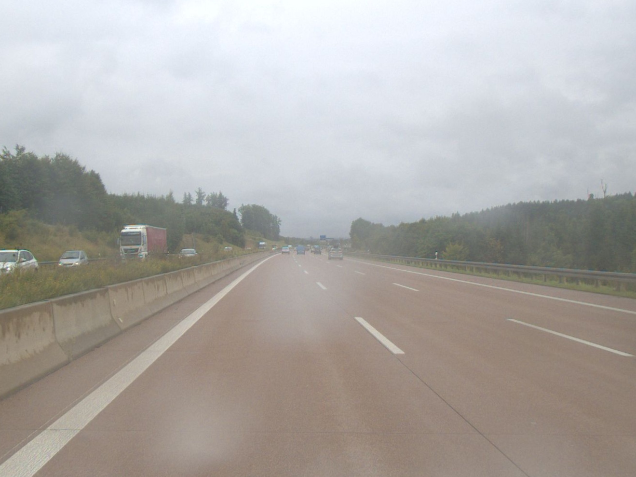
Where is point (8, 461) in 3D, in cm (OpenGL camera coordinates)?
(-221, -151, -546)

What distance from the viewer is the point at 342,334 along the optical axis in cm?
1390

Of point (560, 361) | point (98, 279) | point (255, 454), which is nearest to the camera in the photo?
point (255, 454)

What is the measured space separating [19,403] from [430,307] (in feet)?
46.3

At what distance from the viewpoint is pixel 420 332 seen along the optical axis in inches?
574

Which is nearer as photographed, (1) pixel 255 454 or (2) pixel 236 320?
(1) pixel 255 454

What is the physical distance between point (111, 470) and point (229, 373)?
422cm

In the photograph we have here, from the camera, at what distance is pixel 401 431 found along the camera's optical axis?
654 cm

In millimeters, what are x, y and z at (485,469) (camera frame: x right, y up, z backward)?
(1181, -1549, -5515)

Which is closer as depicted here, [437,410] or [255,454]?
[255,454]

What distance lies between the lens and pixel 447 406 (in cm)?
770

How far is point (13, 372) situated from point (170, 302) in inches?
457

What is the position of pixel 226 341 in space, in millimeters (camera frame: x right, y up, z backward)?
(-1480, -1595, -12543)

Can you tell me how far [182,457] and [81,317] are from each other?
629 centimetres

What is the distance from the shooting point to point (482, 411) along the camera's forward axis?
7491 millimetres

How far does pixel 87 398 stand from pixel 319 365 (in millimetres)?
3318

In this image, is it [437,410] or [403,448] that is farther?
[437,410]

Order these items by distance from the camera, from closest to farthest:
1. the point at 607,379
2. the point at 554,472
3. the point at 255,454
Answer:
the point at 554,472
the point at 255,454
the point at 607,379

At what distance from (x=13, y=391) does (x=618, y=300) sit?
67.2 ft

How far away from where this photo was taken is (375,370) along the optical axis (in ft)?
32.0

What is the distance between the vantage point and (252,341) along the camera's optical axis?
12.7m

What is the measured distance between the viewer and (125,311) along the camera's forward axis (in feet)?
47.4

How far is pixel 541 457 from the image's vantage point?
5.83 meters
